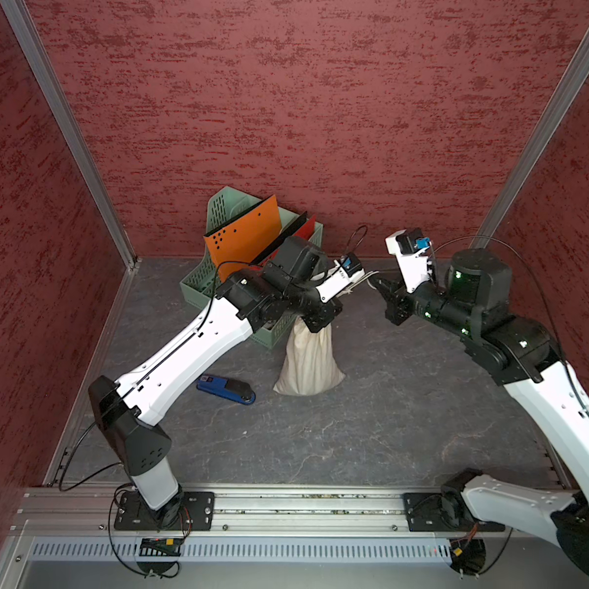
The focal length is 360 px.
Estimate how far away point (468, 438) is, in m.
0.861
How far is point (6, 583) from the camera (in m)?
0.683
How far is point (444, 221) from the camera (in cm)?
115.0
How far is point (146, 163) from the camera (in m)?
0.995
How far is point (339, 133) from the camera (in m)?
0.918
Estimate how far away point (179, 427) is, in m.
0.872
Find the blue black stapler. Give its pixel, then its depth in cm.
(240, 392), 92.4 cm
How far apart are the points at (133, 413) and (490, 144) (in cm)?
104.9
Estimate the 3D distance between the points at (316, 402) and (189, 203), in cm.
69.5
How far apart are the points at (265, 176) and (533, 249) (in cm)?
76.2
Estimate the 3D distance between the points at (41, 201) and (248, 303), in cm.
64.9
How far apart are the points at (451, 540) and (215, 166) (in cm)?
105.5
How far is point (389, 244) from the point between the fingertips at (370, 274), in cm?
10.4
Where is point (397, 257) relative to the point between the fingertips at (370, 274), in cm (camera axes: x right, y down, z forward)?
1.7, -2.0, -10.3
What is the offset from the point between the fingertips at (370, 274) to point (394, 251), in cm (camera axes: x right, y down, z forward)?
1.1, -3.0, -10.6
